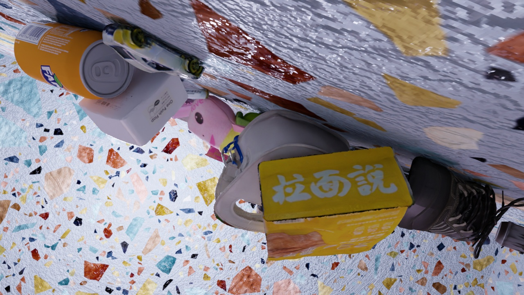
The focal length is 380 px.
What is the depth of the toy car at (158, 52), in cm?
38.5
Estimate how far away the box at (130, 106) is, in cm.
50.1
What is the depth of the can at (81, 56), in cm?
46.1
